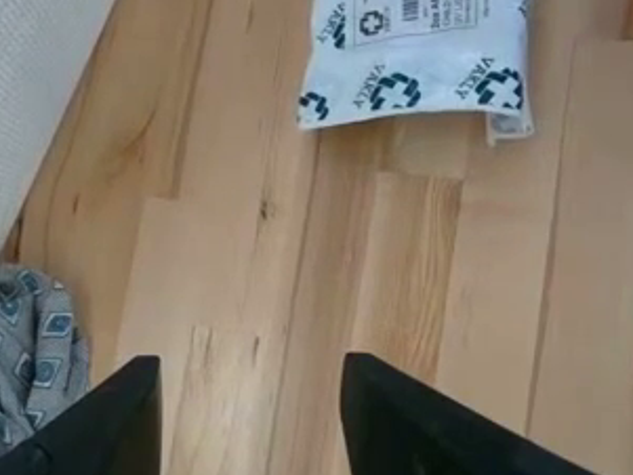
Q1. Is pixel (x=209, y=345) nearer to the camera than pixel (x=9, y=59), or the other way round?
A1. pixel (x=9, y=59)

Q2. What's the straight distance from pixel (x=282, y=80) over to pixel (x=491, y=446)?
A2. 34.7 cm

Q3. Any idea how far pixel (x=209, y=345) is from pixel (x=76, y=288)?
A3. 9.1 cm

